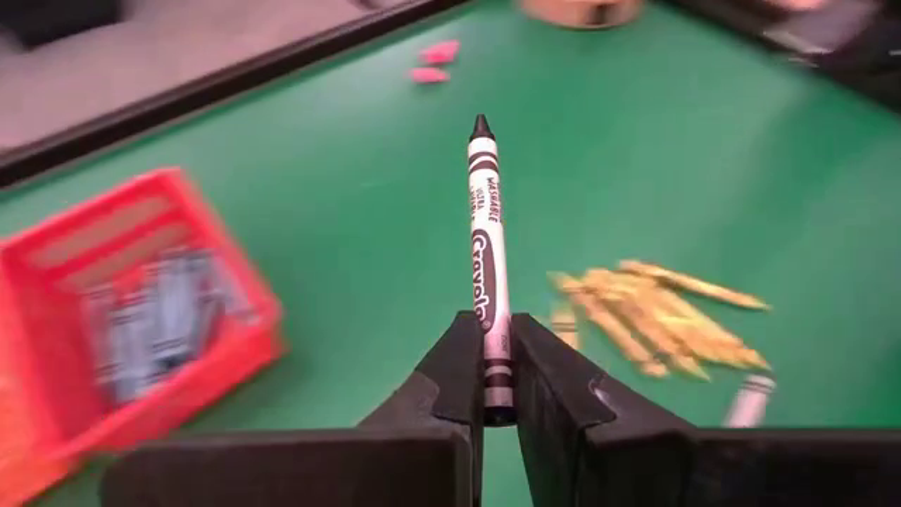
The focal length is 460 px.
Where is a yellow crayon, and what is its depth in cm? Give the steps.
Pixel: (568, 283)
Edge pixels: (556, 273), (661, 377)
Span in the image = √((661 − 556)² + (377 − 273)²) = 148 px
Actual span ≈ 9.5 cm
Depth = focal length × actual span / span in the image = 460 × 9.5 / 148 = 29.5 cm
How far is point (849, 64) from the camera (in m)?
0.42
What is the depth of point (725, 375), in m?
0.28
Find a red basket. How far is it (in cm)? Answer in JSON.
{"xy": [86, 248], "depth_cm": 28.8}
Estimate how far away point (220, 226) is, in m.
0.35
